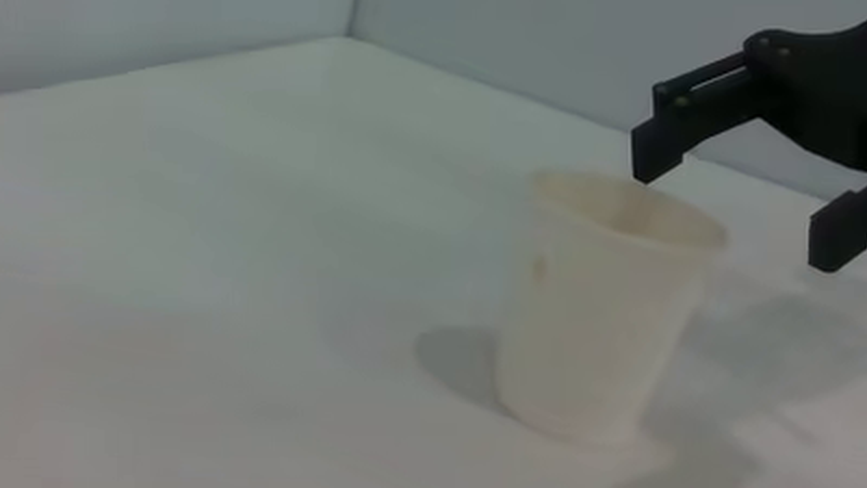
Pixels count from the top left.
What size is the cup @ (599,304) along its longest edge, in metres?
0.096 metres
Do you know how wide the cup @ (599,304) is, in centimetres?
5.7 centimetres
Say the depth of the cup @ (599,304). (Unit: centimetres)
43.7 centimetres
